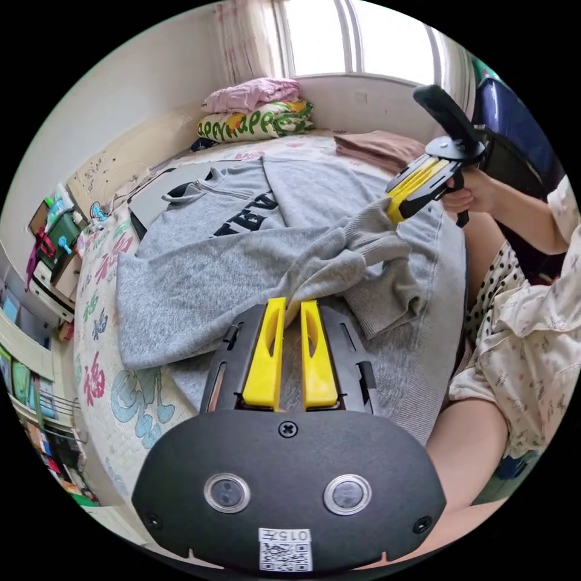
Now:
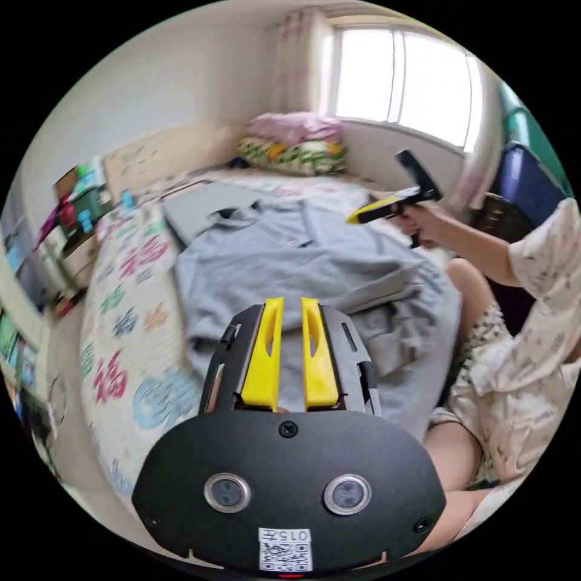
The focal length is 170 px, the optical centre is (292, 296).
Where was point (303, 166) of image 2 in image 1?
[266, 129]
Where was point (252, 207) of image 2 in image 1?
[208, 177]
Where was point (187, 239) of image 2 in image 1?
[145, 226]
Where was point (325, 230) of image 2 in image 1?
[285, 178]
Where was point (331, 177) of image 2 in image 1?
[300, 135]
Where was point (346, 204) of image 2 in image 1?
[315, 153]
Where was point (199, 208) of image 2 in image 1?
[160, 195]
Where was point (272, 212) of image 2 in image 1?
[229, 175]
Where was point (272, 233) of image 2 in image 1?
[226, 195]
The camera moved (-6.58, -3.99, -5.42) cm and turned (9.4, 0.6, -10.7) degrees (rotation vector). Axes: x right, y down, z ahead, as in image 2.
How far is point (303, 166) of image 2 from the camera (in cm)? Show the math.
In image 1: (266, 129)
Lens distortion: too large to triangulate
Depth ≈ 100.5 cm
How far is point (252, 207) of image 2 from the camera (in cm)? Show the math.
In image 1: (208, 177)
Lens distortion: too large to triangulate
Depth ≈ 55.3 cm
